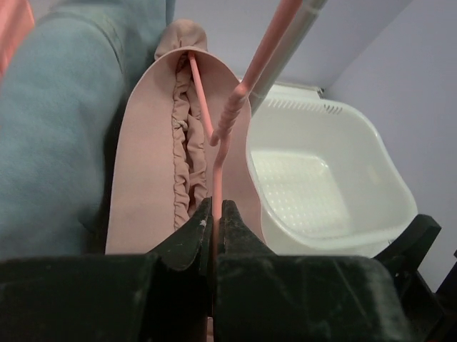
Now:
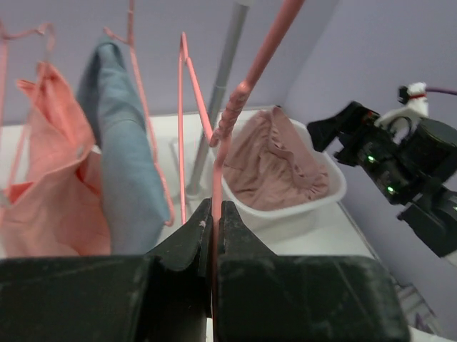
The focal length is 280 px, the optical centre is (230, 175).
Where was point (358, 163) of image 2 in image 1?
moved
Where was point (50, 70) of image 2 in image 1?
out of view
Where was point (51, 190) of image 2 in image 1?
out of view
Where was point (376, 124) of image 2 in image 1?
moved
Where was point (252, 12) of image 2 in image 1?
out of view
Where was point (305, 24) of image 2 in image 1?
out of view
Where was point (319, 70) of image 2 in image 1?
[394, 50]
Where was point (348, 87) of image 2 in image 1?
[436, 78]
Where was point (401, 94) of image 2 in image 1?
moved
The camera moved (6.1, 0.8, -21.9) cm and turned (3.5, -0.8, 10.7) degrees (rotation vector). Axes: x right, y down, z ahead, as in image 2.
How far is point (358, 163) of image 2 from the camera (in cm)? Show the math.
Match in image 1: it moved, so can't triangulate
Estimated depth ≈ 46.1 cm
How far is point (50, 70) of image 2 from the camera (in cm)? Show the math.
Match in image 1: out of view, so can't triangulate
Estimated depth ≈ 44.1 cm
